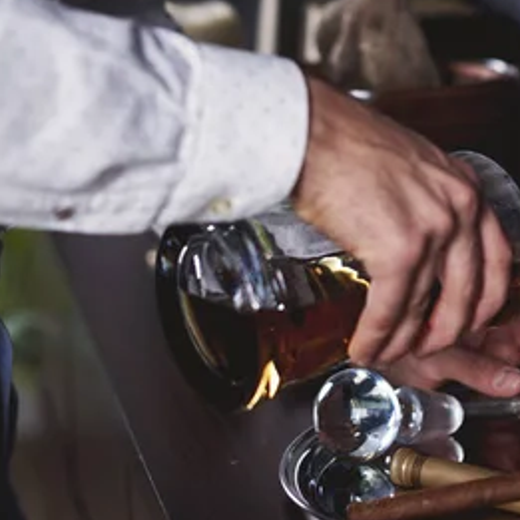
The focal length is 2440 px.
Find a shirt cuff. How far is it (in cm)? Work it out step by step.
Pixel: (240, 136)
Endpoints: (212, 222), (267, 56)
Size in pixels = √((267 − 212)² + (222 − 56)²) = 175 px
Real size ≈ 9.2 cm
Distance = focal length × real size ÷ size in pixels = 2440 × 9.2 ÷ 175 = 128.3 cm
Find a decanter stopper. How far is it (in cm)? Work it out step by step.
Pixel: (379, 415)
Endpoints: (313, 413), (463, 417)
Size in pixels = √((463 − 313)² + (417 − 413)²) = 150 px
Real size ≈ 9.7 cm
Distance = focal length × real size ÷ size in pixels = 2440 × 9.7 ÷ 150 = 157.8 cm
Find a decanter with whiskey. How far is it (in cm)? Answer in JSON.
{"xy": [319, 291], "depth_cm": 144.3}
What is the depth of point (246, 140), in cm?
128.4
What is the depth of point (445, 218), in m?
1.311
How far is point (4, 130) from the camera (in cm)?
126.1
